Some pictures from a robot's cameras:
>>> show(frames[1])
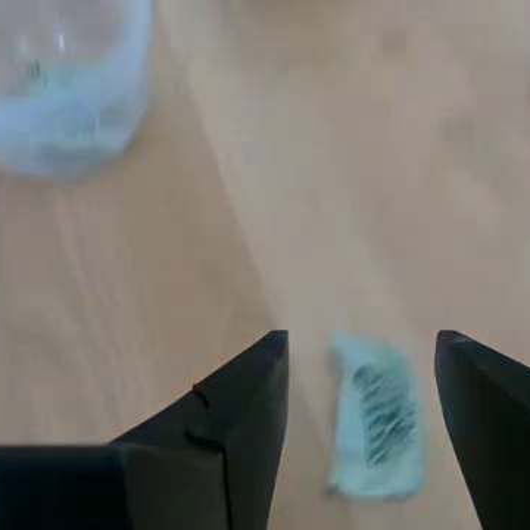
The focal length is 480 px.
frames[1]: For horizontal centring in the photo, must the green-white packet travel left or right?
left
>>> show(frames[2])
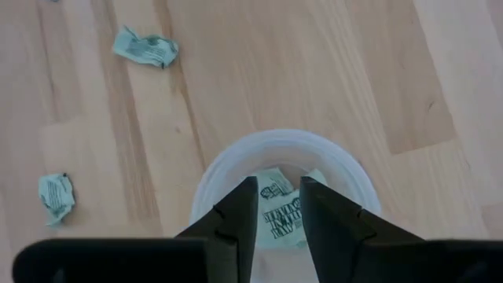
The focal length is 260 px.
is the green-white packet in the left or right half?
left
